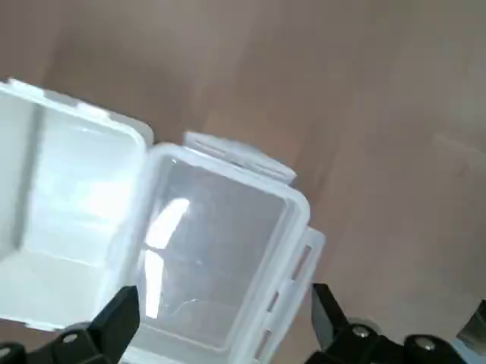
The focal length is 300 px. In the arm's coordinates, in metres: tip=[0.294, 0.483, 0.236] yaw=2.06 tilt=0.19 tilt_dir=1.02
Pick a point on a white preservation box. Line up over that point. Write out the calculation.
White preservation box: at (198, 223)
Going straight down, the gripper lands at: (219, 176)
Error right in the picture ≈ -0.031 m
Error up in the picture ≈ -0.064 m
Picture right, in the arm's axes = (cos(yaw), sin(yaw)) = (cos(2.06), sin(2.06)) = (-0.470, 0.883)
Picture up, in the arm's axes = (-sin(yaw), cos(yaw)) = (-0.883, -0.470)
Move = error right · picture right + error up · picture up = -0.031 · (-0.470, 0.883) + (-0.064) · (-0.883, -0.470) = (0.071, 0.003) m
Goal = tip + move = (0.294, 0.483) + (0.071, 0.003) = (0.365, 0.486) m
Length of the move = √(0.071² + 0.003²) = 0.071 m
Lined up before the move (within 0.02 m)? 0.071 ≥ 0.02, so no
